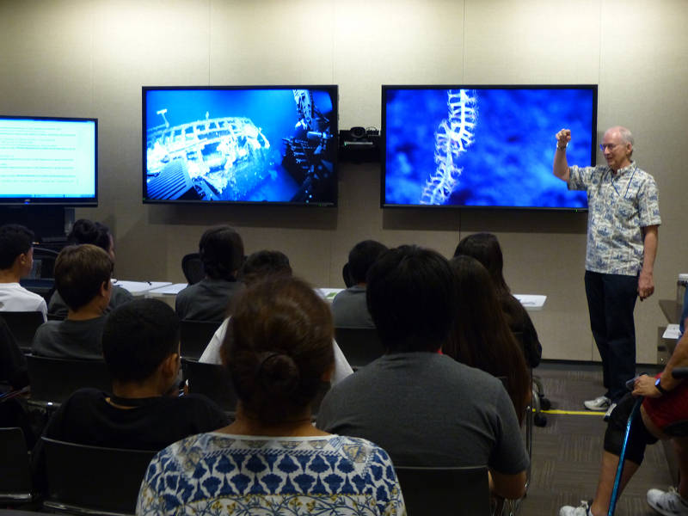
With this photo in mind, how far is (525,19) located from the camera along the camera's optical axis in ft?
20.6

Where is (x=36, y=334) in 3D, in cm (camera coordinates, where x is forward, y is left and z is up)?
(296, 111, -28)

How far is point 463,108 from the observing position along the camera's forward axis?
20.2 feet

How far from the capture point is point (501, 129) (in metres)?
6.11

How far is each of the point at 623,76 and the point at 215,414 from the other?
5.12 metres

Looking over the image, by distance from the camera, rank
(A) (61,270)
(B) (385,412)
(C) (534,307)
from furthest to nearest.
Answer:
(C) (534,307) → (A) (61,270) → (B) (385,412)

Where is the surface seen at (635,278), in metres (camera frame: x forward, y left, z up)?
(4.91, -1.74, -0.12)

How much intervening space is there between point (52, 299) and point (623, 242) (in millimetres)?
3229

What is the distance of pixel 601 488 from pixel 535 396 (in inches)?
33.7

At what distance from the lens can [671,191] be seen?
6.10 meters

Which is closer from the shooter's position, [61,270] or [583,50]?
[61,270]

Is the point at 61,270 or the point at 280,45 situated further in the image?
the point at 280,45

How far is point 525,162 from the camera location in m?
6.09

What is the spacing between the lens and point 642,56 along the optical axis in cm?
610

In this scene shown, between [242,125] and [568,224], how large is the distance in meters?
2.66

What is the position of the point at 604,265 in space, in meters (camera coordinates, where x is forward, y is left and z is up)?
(4.97, -1.57, -0.04)

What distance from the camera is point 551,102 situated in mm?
6020

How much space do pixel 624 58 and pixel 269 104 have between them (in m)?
2.71

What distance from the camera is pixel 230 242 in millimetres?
3775

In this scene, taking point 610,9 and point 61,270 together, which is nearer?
point 61,270

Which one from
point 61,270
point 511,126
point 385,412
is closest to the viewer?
point 385,412

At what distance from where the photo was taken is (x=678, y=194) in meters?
6.10

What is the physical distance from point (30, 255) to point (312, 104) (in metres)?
3.01
